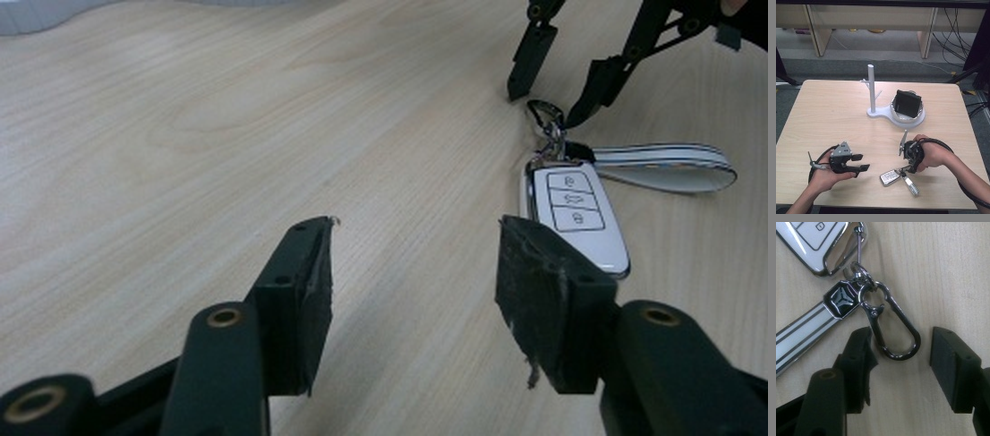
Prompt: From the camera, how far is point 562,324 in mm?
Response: 71 mm.

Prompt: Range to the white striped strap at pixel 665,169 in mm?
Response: 215 mm.

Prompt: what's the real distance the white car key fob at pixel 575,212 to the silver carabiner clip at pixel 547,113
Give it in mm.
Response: 87 mm.

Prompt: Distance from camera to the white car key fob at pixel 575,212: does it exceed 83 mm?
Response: Yes.

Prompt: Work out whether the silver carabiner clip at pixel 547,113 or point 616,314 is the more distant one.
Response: The silver carabiner clip at pixel 547,113.

